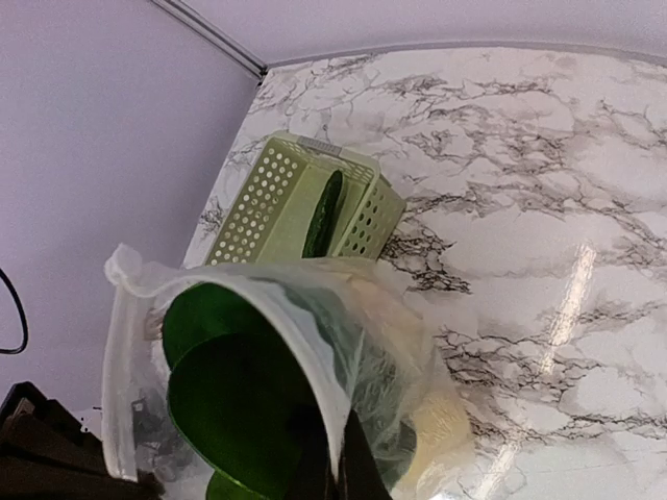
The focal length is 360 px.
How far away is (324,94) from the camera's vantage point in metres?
0.57

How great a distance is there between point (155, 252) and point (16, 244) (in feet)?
1.02

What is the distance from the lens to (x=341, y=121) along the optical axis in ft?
1.73

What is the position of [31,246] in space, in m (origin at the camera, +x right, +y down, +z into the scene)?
(-0.562, -0.002, 0.530)

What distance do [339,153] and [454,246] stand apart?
0.16 metres

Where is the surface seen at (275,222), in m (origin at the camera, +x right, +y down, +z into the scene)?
(-0.075, -0.038, 0.546)

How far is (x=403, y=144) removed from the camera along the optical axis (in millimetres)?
445

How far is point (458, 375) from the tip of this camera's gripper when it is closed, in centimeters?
27.6

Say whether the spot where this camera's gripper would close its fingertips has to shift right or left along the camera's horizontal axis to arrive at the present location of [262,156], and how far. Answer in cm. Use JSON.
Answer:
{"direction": "left", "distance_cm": 9.0}

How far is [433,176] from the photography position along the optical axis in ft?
1.33

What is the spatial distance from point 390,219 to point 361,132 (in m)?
0.16

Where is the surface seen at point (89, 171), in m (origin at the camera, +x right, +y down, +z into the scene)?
(-0.458, -0.147, 0.585)

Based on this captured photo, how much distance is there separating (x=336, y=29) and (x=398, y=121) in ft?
0.77

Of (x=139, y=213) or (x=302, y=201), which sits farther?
(x=139, y=213)

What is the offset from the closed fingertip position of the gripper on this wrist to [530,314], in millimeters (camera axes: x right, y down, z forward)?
(193, 11, 205)

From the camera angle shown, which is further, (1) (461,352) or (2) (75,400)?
(2) (75,400)

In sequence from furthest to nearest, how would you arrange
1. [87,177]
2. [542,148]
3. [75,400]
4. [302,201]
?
[75,400], [87,177], [302,201], [542,148]

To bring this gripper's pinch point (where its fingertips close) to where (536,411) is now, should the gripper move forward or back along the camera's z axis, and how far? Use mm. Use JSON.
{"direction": "forward", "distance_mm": 173}

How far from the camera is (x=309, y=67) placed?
62.9 centimetres

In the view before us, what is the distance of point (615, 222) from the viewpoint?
0.869 ft

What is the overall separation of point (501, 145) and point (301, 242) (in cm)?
29.2

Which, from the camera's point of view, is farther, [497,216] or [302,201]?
[302,201]

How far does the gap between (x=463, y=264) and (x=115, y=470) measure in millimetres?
345

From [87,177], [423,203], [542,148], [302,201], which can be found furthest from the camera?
[87,177]

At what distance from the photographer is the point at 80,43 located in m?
0.50

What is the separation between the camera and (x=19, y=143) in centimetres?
46.9

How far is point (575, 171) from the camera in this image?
0.30 metres
